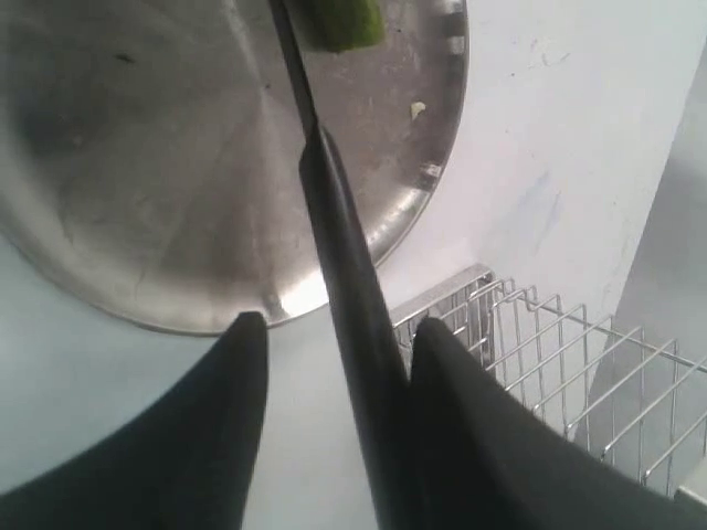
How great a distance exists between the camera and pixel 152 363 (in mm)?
282

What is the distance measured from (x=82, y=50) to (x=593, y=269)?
0.466m

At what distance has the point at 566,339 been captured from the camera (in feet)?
1.707

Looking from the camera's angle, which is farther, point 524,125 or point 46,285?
point 524,125

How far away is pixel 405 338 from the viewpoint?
0.384m

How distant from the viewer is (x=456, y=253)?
404 mm

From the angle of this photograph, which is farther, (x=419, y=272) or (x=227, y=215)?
(x=419, y=272)

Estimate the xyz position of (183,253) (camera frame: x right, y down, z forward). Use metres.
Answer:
(-0.081, 0.007, 0.263)

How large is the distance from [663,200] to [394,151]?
394 millimetres

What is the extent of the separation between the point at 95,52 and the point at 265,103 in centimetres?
7.7

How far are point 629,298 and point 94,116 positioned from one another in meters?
0.543

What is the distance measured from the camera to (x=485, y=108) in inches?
15.37

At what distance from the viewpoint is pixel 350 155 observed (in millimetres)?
305

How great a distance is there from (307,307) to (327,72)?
0.129 m

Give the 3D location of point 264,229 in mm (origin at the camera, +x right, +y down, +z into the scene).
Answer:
(-46, -5, 288)

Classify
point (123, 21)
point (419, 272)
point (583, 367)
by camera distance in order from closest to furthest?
point (123, 21), point (419, 272), point (583, 367)

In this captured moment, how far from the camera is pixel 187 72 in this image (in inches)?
9.44

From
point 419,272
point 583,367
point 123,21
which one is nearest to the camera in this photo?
point 123,21

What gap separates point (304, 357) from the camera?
337 mm

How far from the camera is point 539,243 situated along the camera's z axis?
0.461 meters

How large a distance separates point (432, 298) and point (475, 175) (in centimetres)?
9.6

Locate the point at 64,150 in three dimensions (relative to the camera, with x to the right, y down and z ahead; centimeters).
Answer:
(-11.6, -3.6, 22.2)

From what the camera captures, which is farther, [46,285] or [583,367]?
[583,367]
